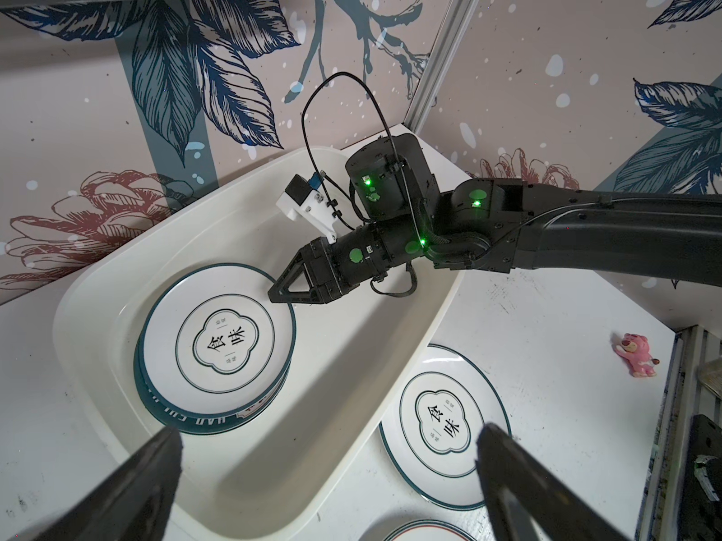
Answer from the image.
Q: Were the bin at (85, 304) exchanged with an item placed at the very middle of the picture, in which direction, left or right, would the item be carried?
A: left
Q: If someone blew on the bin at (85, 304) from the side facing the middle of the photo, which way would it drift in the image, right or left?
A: left
